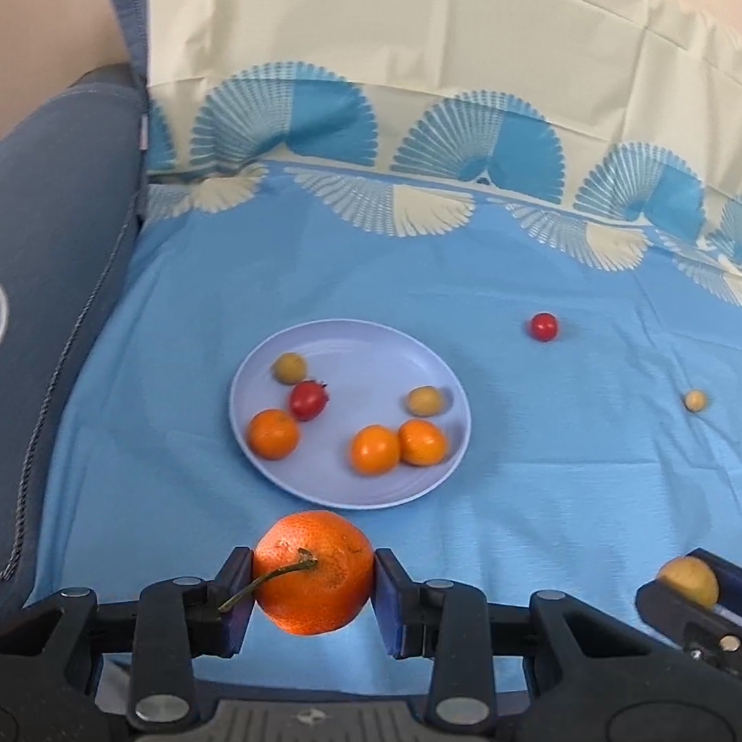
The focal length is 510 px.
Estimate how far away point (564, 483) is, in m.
0.402
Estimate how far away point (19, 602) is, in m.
0.287
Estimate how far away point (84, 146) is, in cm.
45.8
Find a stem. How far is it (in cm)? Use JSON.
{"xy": [309, 559], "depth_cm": 12.5}
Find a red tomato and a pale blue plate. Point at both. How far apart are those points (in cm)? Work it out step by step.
Red tomato: at (309, 397), depth: about 40.8 cm
Pale blue plate: at (366, 363), depth: about 45.8 cm
Offset in the image plane: about 6.2 cm
Depth offset = 45.8 - 40.8 = 5.0 cm
Distance = sqrt(offset in the image plane^2 + depth offset^2) = sqrt(6.2^2 + 5.0^2) = 8.0 cm
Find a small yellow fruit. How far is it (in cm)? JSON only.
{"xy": [690, 577], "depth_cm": 14.9}
